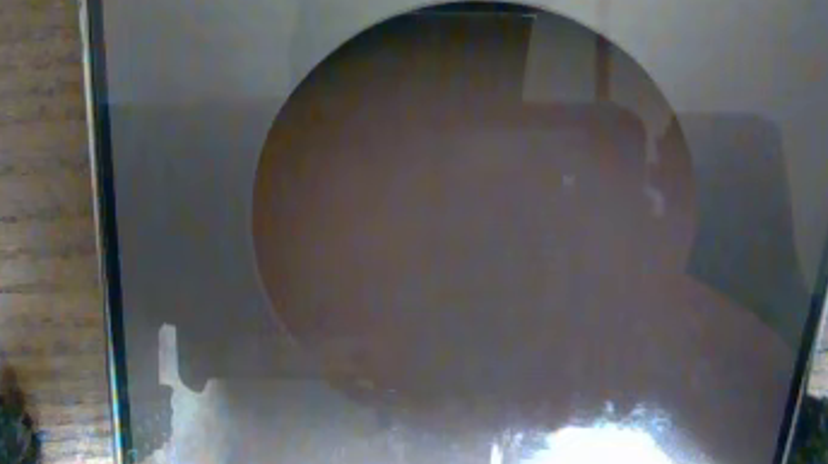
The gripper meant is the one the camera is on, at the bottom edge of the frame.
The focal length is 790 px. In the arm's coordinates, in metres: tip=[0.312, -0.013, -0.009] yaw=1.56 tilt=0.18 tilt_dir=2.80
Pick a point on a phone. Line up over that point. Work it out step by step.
Phone: pixel (506, 97)
Where the gripper would land: (405, 443)
Offset right in the picture ≈ 0.011 m
Offset up in the picture ≈ 0.044 m
Picture right, in the arm's axes = (cos(yaw), sin(yaw)) = (cos(1.56), sin(1.56)) = (0.011, 1.000)
Picture up, in the arm's axes = (-sin(yaw), cos(yaw)) = (-1.000, 0.011)
Move = offset right · picture right + offset up · picture up = 0.011 · (0.011, 1.000) + 0.044 · (-1.000, 0.011) = (-0.044, 0.011) m
Target = tip + move = (0.312, -0.013) + (-0.044, 0.011) = (0.268, -0.002) m
Distance to move = √((-0.044)² + 0.011²) = 0.045 m
Lined up before moving (within 0.02 m)? 0.045 ≥ 0.02, so no
